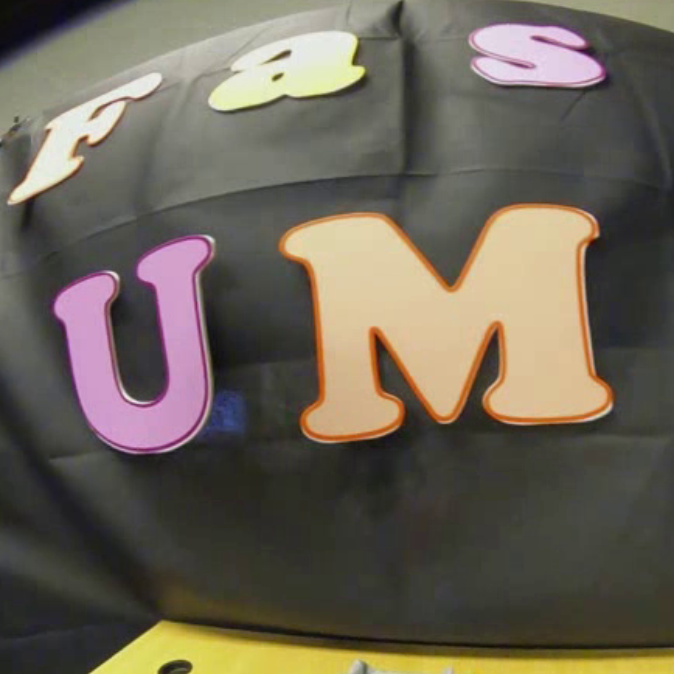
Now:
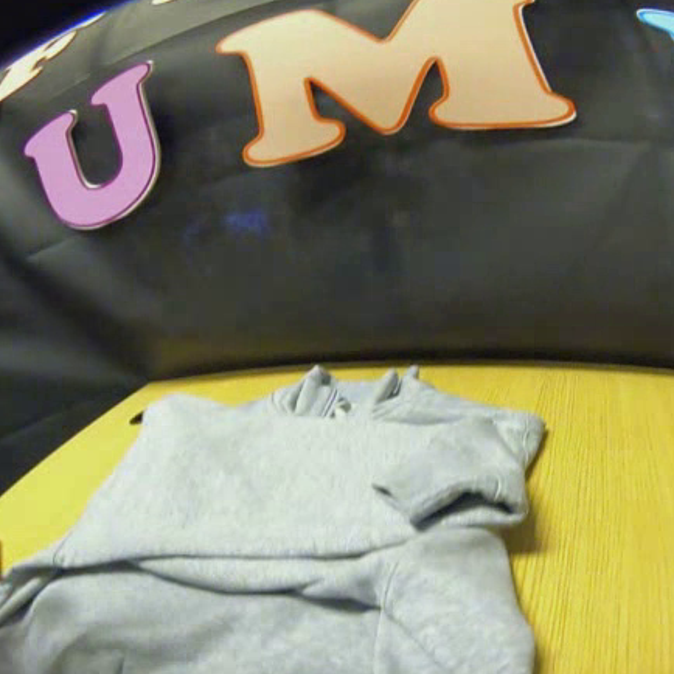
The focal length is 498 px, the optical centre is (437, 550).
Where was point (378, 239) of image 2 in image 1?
[415, 531]
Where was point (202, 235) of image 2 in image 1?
[243, 494]
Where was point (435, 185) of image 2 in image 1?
[473, 483]
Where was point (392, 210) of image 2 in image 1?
[431, 504]
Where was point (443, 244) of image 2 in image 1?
[475, 542]
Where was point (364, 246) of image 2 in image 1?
[402, 535]
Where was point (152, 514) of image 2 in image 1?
out of view
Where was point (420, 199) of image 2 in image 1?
[458, 496]
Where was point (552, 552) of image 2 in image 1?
out of view
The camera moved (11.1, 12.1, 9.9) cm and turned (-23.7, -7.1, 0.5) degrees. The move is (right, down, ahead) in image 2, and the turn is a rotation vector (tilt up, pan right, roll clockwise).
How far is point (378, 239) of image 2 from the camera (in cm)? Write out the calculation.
In image 1: (415, 531)
Lens distortion: too large to triangulate
Estimated depth: about 45.4 cm
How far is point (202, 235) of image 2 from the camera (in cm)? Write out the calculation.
In image 1: (243, 494)
Lens distortion: too large to triangulate
Estimated depth: about 44.8 cm
